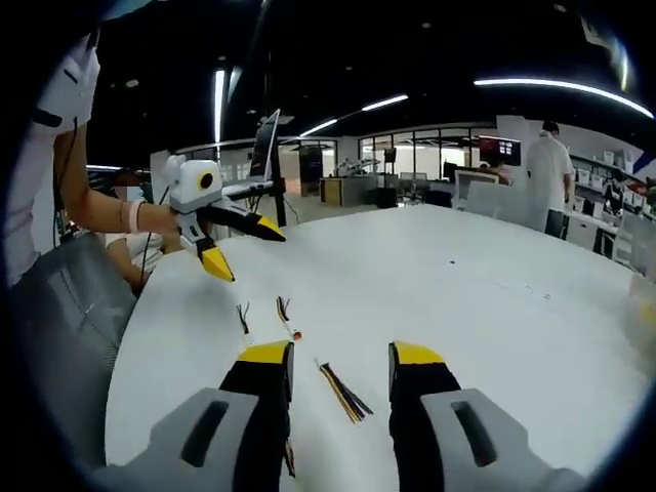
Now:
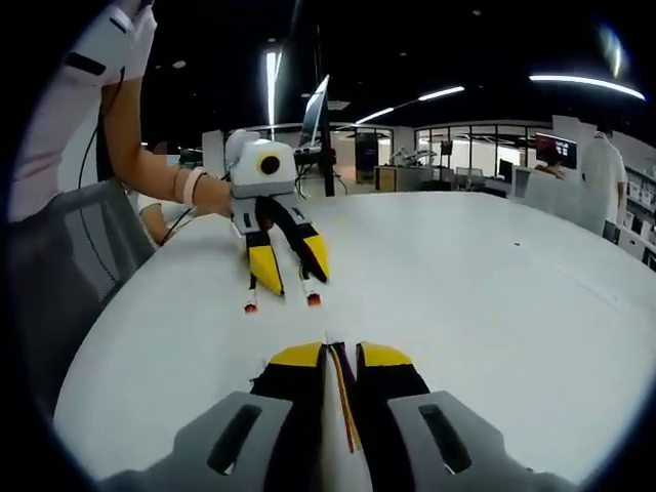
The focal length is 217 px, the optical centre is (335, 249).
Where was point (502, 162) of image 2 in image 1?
[446, 164]
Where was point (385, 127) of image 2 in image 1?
[329, 138]
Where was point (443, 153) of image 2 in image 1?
[387, 160]
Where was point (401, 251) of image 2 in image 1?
[354, 284]
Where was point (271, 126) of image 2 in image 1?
[217, 144]
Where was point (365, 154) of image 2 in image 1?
[310, 167]
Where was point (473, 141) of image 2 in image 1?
[416, 146]
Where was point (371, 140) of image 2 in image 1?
[315, 153]
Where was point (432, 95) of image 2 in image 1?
[375, 105]
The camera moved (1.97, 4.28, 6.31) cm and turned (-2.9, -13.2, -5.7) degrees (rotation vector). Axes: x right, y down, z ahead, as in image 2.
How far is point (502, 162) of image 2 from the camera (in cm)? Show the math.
In image 1: (446, 164)
Lens distortion: too large to triangulate
Depth: about 345.4 cm
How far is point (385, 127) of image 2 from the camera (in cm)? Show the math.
In image 1: (329, 138)
Lens distortion: too large to triangulate
Depth: about 525.1 cm
